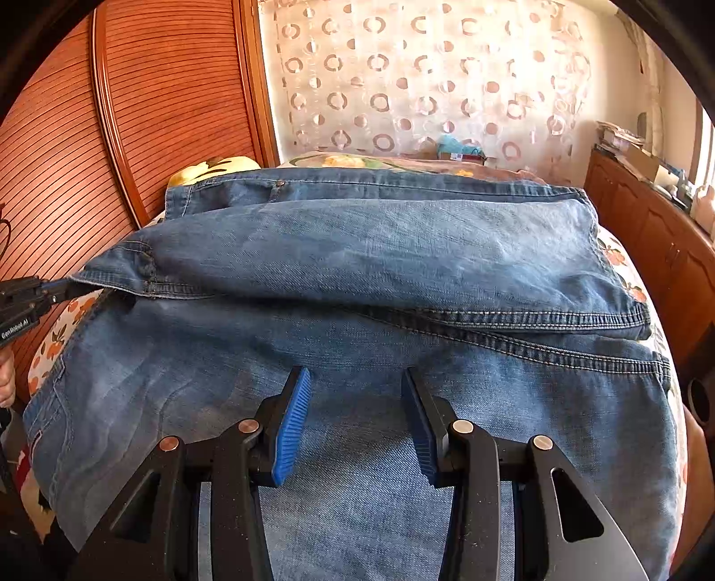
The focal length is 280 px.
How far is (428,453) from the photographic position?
2.78 inches

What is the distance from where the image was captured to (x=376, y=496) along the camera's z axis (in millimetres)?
96

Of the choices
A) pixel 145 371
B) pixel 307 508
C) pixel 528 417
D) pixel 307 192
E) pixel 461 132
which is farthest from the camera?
pixel 461 132

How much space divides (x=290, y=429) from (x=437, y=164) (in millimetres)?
1270

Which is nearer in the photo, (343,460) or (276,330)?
(343,460)

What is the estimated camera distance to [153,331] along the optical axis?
0.16m

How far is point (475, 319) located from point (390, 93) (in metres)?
1.91

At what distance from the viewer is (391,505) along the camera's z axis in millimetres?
93

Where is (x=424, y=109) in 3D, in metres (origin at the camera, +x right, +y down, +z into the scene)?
(0.455, -1.278, 1.460)

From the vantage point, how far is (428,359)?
14.0cm

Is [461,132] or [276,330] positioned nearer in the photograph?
[276,330]

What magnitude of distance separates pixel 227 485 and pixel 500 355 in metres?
0.14

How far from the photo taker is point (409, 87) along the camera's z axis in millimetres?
1369

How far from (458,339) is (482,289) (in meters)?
0.03

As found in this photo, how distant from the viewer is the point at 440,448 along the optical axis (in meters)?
0.07

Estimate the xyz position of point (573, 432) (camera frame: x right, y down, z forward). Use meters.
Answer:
(0.118, 0.069, 0.104)

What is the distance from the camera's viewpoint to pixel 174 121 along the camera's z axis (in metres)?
0.62
